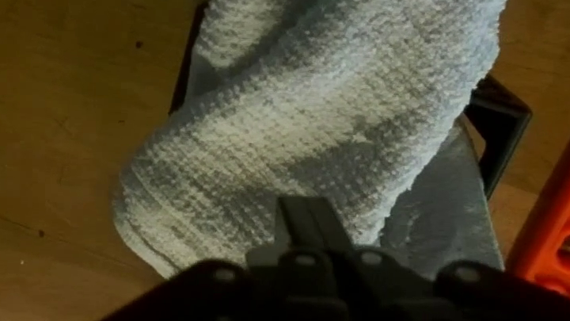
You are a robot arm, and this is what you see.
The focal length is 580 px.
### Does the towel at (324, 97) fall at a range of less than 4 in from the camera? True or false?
false

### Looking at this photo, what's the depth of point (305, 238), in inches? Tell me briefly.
5.6 in.

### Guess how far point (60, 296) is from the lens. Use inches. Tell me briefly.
17.7 in from the camera.

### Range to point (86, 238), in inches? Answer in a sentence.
Its depth is about 16.9 in.

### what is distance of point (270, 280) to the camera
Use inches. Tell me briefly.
Maybe 5.0 in.

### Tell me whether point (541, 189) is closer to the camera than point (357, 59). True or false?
false

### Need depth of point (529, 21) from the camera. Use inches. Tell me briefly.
13.7 in from the camera.

